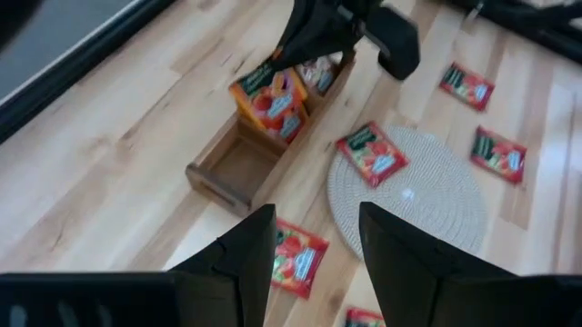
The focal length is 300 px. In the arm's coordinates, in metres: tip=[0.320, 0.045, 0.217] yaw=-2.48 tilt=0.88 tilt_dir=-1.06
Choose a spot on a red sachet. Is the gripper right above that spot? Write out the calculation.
Red sachet: pixel (300, 250)
Going straight down, the gripper lands at: (263, 289)
Offset right in the image ≈ 0.036 m
Offset up in the image ≈ 0.039 m
Image right, in the arm's axes = (cos(yaw), sin(yaw)) = (cos(-2.48), sin(-2.48)) = (-0.789, -0.614)
Image up, in the arm's axes = (-sin(yaw), cos(yaw)) = (0.614, -0.789)
Move = offset right * image right + offset up * image up = 0.036 * (-0.789, -0.614) + 0.039 * (0.614, -0.789) = (-0.004, -0.053) m
Goal = tip + move = (0.320, 0.045) + (-0.004, -0.053) = (0.316, -0.008) m
Length of the move = sqrt((-0.004)^2 + (-0.053)^2) = 0.053 m
Lined up (within 0.02 m)? 0.053 >= 0.02, so no
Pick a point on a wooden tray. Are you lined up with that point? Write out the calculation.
Wooden tray: pixel (235, 173)
Going straight down, the gripper lands at: (263, 289)
Offset right in the image ≈ -0.041 m
Offset up in the image ≈ 0.122 m
Image right, in the arm's axes = (cos(yaw), sin(yaw)) = (cos(-2.48), sin(-2.48)) = (-0.789, -0.614)
Image up, in the arm's axes = (-sin(yaw), cos(yaw)) = (0.614, -0.789)
Move = offset right * image right + offset up * image up = -0.041 * (-0.789, -0.614) + 0.122 * (0.614, -0.789) = (0.107, -0.071) m
Goal = tip + move = (0.320, 0.045) + (0.107, -0.071) = (0.427, -0.026) m
Length of the move = sqrt(0.107^2 + (-0.071)^2) = 0.128 m
Lined up (within 0.02 m)? 0.128 >= 0.02, so no
